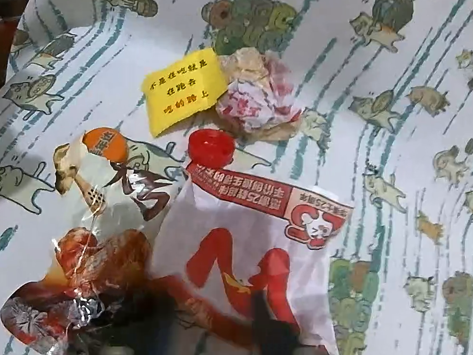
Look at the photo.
Turned a quarter turn counterclockwise, would the crumpled wrapper sit above the yellow note in the picture? Answer: yes
To drag the cat-patterned cloth @ (x=427, y=168) toward the centre of the photo, which way should it be pulled, right or left? Answer: left
Starting your eye at the crumpled wrapper in the image and moving it to the yellow note, does your gaze move left or right? Answer: left
